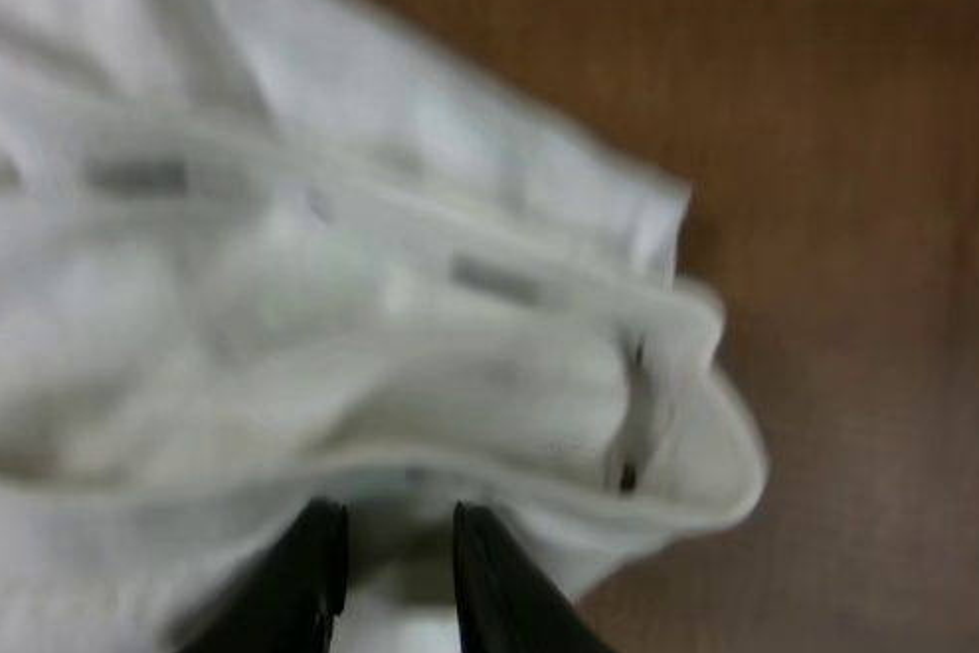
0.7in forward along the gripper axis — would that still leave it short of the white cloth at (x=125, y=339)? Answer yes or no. Yes
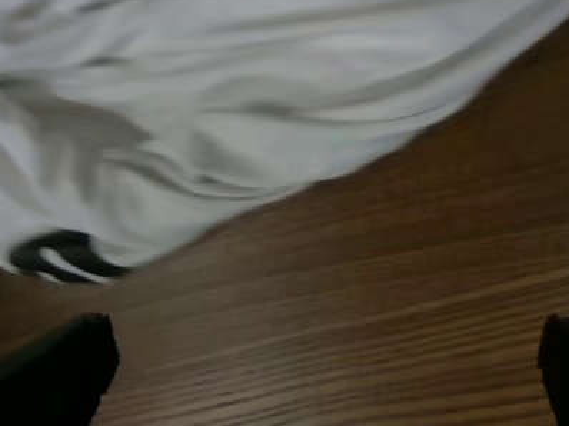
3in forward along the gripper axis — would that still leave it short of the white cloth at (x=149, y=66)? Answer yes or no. Yes
